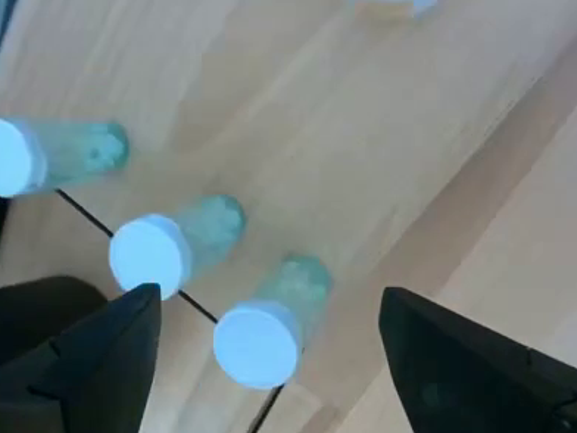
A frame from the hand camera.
(1) Find which of the point at <96, 299> and the point at <134, 252> lies farther from the camera.
Solution: The point at <96, 299>
(2) Who is nearer to the camera, the point at <512, 143> or the point at <436, 165>?
Solution: The point at <436, 165>
(3) depth of the point at <434, 77>
Answer in mm.
Solution: 168 millimetres
(4) How far into the scene is the point at <504, 18>, counting from the camera? Answer in mm.
Solution: 160 millimetres
(5) The point at <501, 16> is how far from the camera? Answer in mm.
Solution: 160 millimetres
(6) Give the 3D distance separating the point at <501, 16> and the point at <504, 18>. Answer in mm.
Solution: 1 millimetre
